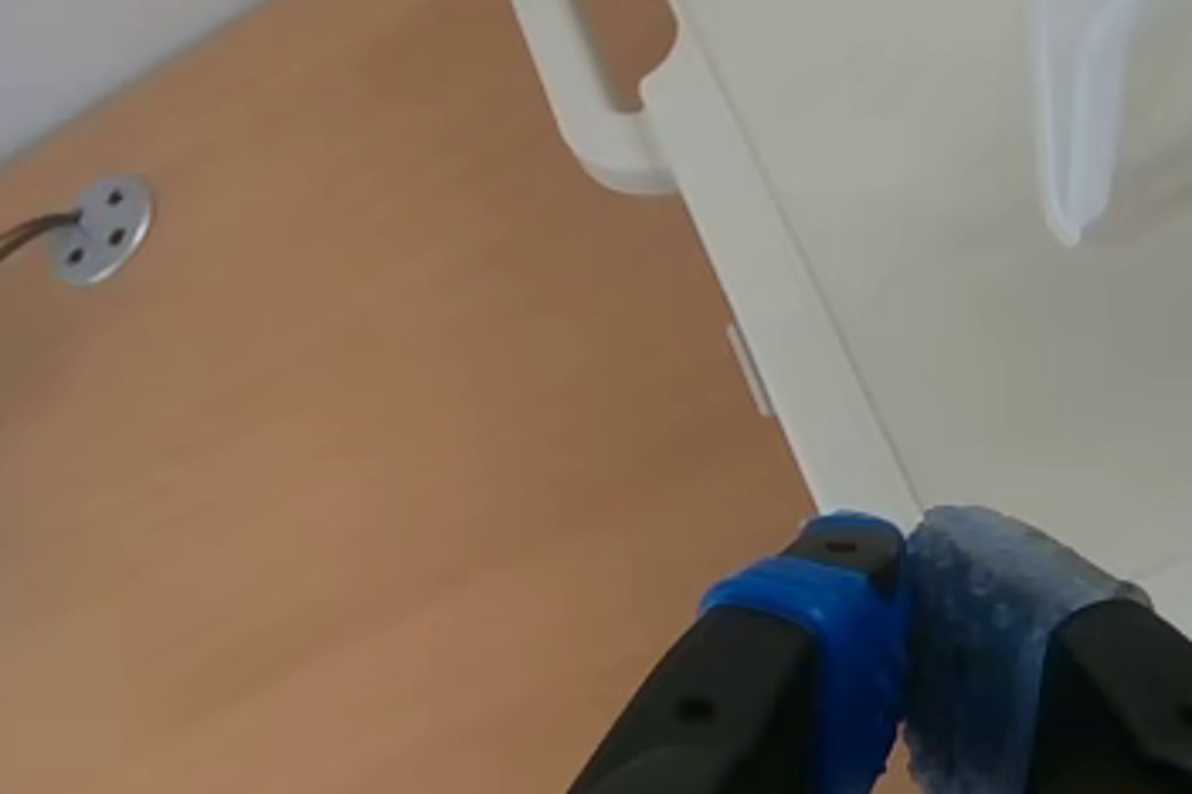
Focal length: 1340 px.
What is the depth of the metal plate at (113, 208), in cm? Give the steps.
True span ≈ 7.5 cm
Edges: (57, 274), (148, 183)
Span in the image = √((148 − 57)² + (274 − 183)²) = 129 px
Distance = focal length × true span / span in the image = 1340 × 7.5 / 129 = 77.9 cm
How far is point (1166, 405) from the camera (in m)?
0.29
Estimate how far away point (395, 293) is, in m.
0.68
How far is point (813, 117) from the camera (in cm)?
35.1
